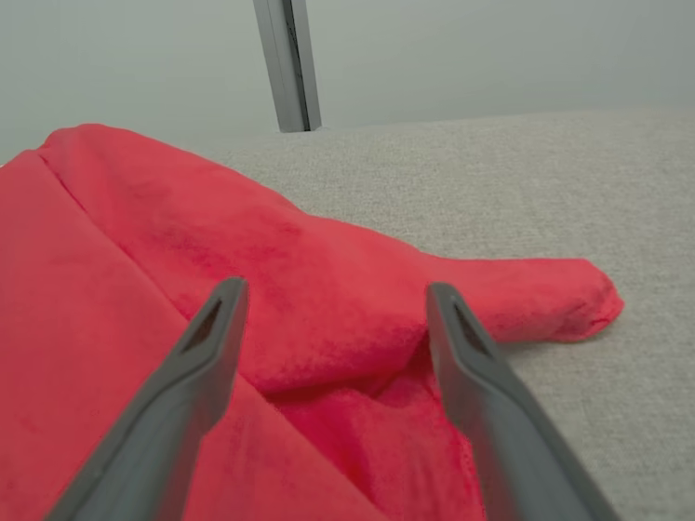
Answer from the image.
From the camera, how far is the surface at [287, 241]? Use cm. It's 19.0cm away.
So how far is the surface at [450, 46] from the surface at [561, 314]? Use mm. roughly 519mm
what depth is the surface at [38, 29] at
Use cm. 59.9cm from the camera.
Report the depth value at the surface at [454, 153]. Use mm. I'd estimate 306mm.
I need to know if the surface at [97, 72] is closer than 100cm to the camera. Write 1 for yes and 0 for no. 1
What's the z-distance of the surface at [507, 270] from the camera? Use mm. I'd say 177mm.
